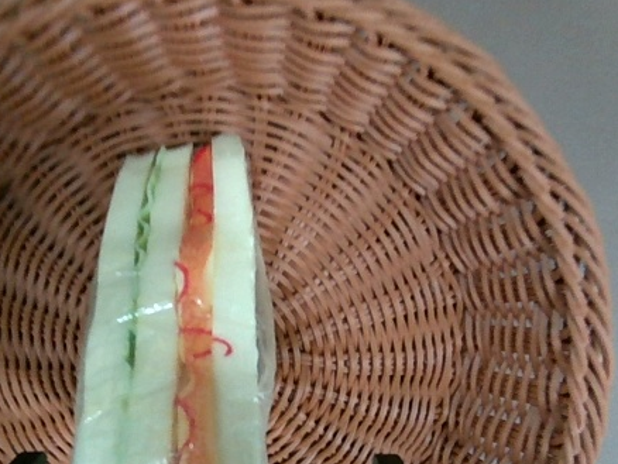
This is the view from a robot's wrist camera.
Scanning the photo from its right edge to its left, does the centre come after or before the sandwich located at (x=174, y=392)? before
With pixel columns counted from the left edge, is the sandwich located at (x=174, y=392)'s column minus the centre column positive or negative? negative
